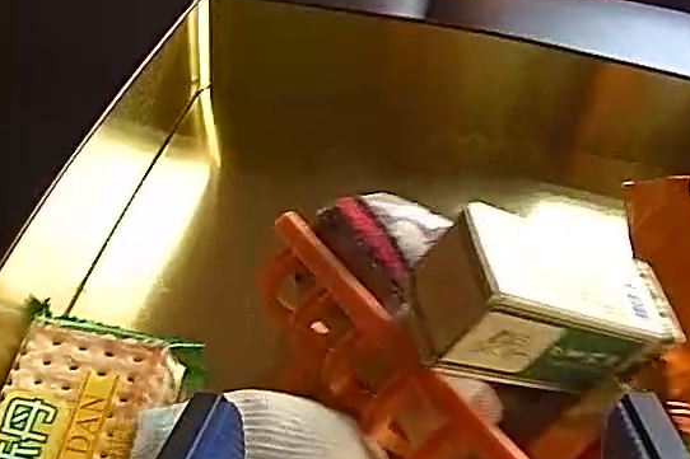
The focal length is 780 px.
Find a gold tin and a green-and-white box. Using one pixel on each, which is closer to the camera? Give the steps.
Gold tin: at (439, 88), depth ≈ 35.0 cm
Green-and-white box: at (541, 304), depth ≈ 18.0 cm
Comparison: 18.0 < 35.0
Closer: green-and-white box
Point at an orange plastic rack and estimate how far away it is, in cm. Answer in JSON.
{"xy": [439, 418], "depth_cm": 18.0}
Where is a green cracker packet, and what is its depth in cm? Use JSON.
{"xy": [57, 431], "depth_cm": 19.7}
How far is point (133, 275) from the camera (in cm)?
27.2
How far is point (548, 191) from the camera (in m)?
0.341
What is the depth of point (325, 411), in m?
0.187
